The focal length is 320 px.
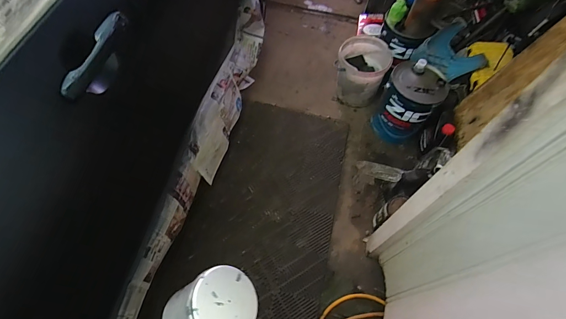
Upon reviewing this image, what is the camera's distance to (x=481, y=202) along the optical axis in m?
0.769

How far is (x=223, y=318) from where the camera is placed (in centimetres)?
33.3

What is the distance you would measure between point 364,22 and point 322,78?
21.85 inches

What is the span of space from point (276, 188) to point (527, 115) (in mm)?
1161

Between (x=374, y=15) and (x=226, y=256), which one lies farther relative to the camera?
(x=374, y=15)

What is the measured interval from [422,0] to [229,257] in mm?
1625

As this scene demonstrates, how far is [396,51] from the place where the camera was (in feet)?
5.854

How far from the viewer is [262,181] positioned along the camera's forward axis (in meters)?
1.653

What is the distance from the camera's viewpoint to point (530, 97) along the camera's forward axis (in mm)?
609

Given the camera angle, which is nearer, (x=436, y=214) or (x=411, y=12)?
(x=436, y=214)

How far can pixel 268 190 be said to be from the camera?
63.88 inches

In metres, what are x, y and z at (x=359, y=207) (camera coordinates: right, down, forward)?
(0.394, 0.246, 1.625)

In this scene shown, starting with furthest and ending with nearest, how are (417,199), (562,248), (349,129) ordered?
(349,129) > (417,199) > (562,248)

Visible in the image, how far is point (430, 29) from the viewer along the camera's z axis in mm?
1744

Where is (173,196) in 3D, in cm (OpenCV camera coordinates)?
(-43.1, 14.7, 124.1)

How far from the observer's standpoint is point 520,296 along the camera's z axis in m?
0.636

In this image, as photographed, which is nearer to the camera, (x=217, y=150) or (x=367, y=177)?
(x=217, y=150)

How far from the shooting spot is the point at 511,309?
654 mm

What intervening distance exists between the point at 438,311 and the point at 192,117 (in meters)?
1.104

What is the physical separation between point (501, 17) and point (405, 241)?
154.0cm

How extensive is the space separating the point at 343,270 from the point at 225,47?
1178mm

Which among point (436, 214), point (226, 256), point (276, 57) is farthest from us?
point (276, 57)

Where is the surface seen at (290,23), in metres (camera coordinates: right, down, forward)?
(0.054, -0.979, 2.270)
